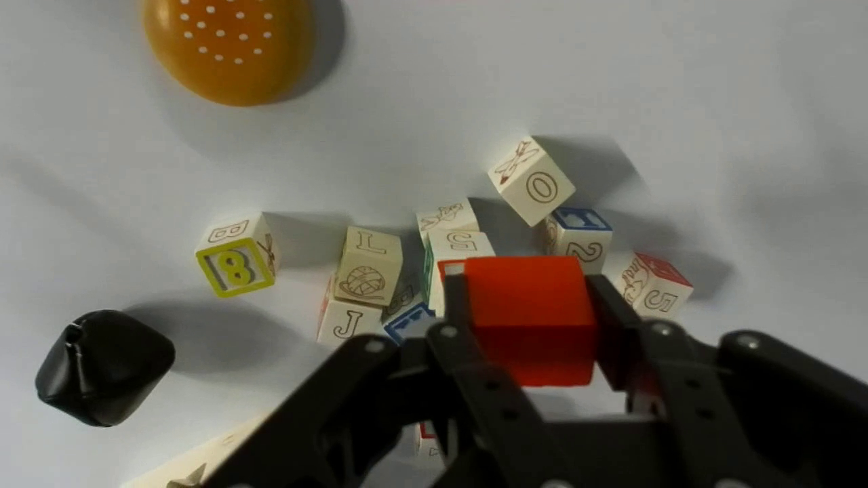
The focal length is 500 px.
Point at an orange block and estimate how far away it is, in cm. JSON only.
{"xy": [531, 312], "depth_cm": 15.1}
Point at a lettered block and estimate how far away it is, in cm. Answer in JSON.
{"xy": [534, 187], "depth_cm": 25.8}
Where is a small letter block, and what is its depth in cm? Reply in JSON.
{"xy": [652, 285], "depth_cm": 29.8}
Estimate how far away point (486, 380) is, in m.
0.10
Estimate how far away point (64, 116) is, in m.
0.24
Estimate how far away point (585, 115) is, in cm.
27.2
